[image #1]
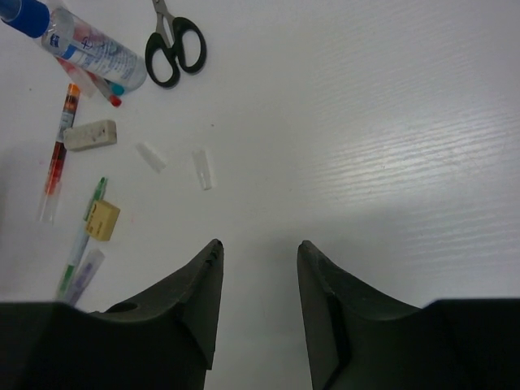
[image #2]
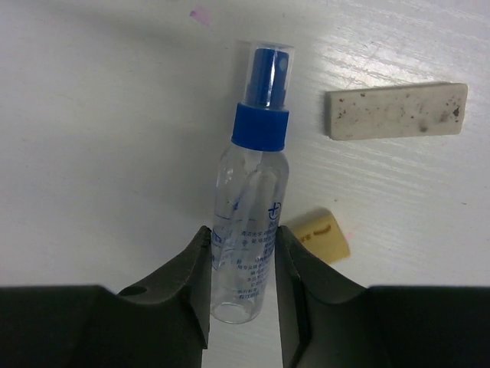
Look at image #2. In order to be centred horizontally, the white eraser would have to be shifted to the left.
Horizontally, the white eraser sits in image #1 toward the left.
